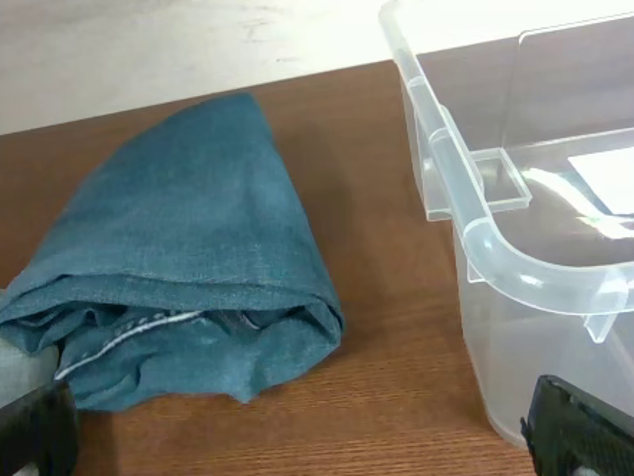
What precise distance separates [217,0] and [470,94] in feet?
1.09

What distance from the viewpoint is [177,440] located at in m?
0.25

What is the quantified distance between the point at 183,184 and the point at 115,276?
8.8 centimetres

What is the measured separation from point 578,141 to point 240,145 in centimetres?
27.0

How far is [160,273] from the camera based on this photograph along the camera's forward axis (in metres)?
0.24

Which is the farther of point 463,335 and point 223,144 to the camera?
point 223,144

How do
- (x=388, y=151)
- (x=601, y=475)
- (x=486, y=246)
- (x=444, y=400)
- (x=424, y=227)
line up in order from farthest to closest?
(x=388, y=151) → (x=424, y=227) → (x=444, y=400) → (x=486, y=246) → (x=601, y=475)

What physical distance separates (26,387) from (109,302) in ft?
0.22

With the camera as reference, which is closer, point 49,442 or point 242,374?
point 49,442

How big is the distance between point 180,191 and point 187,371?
117 mm

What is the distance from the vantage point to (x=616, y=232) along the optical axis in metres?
0.30

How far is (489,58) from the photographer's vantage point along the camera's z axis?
0.34m

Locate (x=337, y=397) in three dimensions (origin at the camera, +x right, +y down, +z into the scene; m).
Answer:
(0.011, 0.087, 0.255)

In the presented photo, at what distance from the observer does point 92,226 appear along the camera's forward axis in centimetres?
29.2

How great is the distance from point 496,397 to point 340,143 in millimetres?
300

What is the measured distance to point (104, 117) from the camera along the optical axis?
2.020ft

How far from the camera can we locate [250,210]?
28.3 cm

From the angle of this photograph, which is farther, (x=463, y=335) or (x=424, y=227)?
(x=424, y=227)

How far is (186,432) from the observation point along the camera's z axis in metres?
0.26

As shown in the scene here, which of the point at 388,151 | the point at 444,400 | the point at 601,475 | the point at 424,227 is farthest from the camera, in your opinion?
the point at 388,151

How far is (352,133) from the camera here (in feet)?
1.51

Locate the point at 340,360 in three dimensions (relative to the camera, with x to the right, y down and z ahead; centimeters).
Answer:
(1.3, 7.1, 27.2)

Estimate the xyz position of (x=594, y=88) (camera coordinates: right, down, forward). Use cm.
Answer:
(21.2, -11.4, 35.7)
